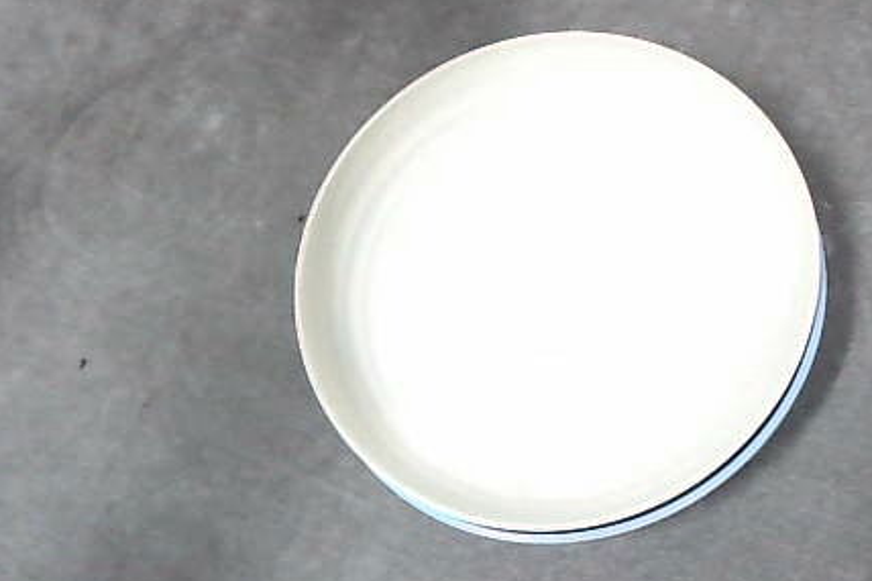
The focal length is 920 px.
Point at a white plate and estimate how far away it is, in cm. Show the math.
Location: (559, 282)
Edge pixels: (303, 355), (817, 220)
Apparent span = sqrt((817 - 303)**2 + (355 - 220)**2) = 531 px
Real span ~ 20.7 cm
Depth = focal length * real span / apparent span = 920 * 20.7 / 531 = 35.9 cm
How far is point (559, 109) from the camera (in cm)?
39.6
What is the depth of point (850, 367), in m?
0.350
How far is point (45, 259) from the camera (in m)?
0.457
